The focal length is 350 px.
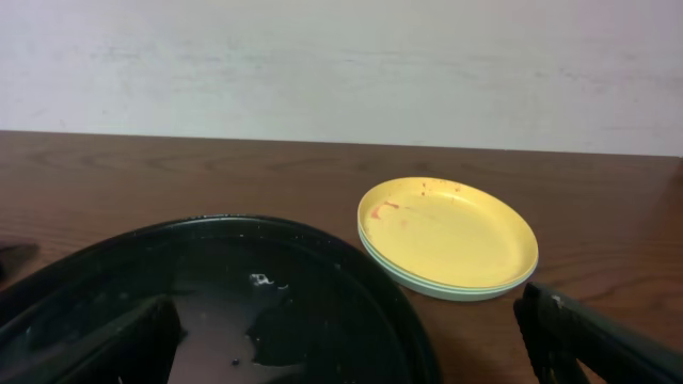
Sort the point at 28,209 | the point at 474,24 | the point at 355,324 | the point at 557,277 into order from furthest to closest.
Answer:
1. the point at 474,24
2. the point at 28,209
3. the point at 557,277
4. the point at 355,324

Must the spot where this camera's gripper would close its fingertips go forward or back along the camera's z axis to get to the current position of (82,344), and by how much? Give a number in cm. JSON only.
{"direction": "back", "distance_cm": 2.8}

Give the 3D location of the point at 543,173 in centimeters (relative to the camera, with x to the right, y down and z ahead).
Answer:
(32.7, -2.7, 54.9)

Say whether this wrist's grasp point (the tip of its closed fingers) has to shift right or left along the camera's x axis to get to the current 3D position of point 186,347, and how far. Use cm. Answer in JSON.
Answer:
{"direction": "left", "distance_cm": 11.7}

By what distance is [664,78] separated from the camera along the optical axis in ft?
1.802

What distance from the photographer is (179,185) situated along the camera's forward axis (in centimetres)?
48.6

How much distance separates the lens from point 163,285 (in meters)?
0.317

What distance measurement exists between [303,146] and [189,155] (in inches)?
7.46

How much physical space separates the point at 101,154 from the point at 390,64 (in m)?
0.493

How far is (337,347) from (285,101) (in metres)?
0.432

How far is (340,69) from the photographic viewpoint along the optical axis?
1.839 ft

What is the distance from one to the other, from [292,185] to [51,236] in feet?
0.934

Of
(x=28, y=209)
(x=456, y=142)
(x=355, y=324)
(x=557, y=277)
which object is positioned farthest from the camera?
(x=456, y=142)

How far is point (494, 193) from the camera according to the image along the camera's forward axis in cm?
48.8

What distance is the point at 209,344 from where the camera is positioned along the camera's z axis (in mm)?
268

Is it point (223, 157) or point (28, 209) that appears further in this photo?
point (223, 157)

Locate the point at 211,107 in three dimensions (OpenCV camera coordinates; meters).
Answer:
(-0.220, -0.145, 0.599)

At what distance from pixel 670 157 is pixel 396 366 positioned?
0.686m

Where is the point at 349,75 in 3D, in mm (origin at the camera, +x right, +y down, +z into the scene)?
(18, -188, 564)

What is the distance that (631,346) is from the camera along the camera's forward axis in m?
0.061

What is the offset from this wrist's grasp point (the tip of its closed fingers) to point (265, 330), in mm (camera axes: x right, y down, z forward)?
(-59, 78, 185)

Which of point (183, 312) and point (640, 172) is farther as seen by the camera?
point (640, 172)

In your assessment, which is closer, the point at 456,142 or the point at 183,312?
the point at 183,312

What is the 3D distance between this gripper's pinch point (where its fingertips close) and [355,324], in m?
0.205

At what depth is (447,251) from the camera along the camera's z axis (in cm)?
36.8

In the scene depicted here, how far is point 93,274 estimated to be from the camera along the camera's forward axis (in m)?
0.324

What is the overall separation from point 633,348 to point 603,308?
12.79 inches
